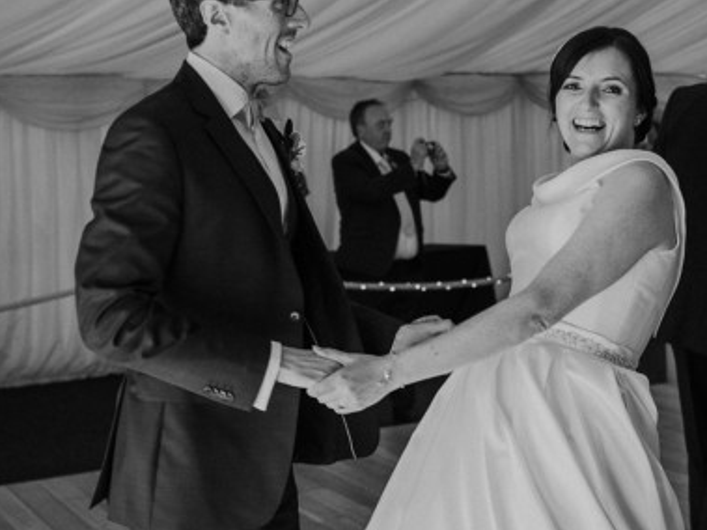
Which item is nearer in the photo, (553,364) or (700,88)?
(553,364)

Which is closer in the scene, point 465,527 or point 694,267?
point 465,527

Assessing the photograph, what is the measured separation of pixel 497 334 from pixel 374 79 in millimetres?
7235

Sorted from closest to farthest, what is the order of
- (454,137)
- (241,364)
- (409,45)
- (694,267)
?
(241,364) → (694,267) → (409,45) → (454,137)

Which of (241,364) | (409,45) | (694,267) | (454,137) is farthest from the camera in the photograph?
(454,137)

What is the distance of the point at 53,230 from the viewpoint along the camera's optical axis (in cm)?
839

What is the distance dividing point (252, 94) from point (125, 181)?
0.32 metres

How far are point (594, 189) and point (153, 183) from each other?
0.73 m

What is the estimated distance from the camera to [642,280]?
2115 millimetres

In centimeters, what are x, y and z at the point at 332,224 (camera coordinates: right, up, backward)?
(-15, 30, -933)

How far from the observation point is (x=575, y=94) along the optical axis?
7.30 ft

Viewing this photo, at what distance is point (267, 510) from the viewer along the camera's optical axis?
1984 mm

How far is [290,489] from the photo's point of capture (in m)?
2.09

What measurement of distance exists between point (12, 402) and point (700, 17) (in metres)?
4.79

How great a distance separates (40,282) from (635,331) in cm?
671

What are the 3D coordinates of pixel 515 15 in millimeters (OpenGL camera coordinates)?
(962, 1476, -7427)

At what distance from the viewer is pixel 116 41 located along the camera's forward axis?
695cm

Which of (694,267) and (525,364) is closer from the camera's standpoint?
(525,364)

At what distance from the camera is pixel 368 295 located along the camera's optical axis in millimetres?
7186

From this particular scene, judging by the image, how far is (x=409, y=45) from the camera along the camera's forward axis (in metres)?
7.89

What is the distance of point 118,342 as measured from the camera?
1761mm

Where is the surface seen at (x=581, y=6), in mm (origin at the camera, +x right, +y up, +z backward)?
(1331, 1512, -7300)

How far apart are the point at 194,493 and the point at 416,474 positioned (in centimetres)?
37
